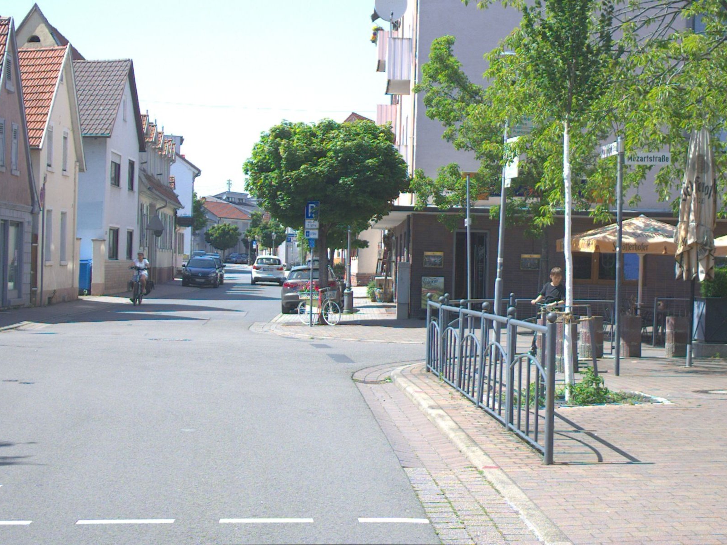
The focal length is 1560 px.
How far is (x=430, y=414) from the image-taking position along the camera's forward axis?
15.5m

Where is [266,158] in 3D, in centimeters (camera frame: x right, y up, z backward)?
(-242, 283, -3876)

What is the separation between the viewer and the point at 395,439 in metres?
12.8

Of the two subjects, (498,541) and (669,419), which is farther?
(669,419)

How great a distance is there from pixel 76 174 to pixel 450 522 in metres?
41.0

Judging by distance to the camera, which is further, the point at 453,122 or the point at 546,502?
the point at 453,122

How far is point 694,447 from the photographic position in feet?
38.3

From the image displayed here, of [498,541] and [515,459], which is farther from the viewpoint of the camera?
[515,459]

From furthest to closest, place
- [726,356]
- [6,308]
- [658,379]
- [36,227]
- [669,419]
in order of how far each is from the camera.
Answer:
1. [36,227]
2. [6,308]
3. [726,356]
4. [658,379]
5. [669,419]

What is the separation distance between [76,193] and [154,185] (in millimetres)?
17808

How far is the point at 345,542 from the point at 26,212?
34801 millimetres

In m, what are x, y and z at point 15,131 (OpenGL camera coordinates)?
(-8.89, 3.57, -39.65)

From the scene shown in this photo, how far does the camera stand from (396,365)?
2315cm

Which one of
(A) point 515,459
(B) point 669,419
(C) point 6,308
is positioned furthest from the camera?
(C) point 6,308

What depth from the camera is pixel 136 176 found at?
201ft

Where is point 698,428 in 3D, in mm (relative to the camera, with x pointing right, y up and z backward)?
(2805, -1296, -13084)

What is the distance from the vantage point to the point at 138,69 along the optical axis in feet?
199

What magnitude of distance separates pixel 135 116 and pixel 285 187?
23372mm

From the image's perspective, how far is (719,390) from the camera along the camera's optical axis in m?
17.1

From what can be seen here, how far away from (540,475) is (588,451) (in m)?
1.29

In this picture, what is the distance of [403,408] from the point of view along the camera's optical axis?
1629cm

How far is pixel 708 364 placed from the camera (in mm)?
21868

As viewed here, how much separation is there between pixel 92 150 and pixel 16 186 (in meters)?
10.6
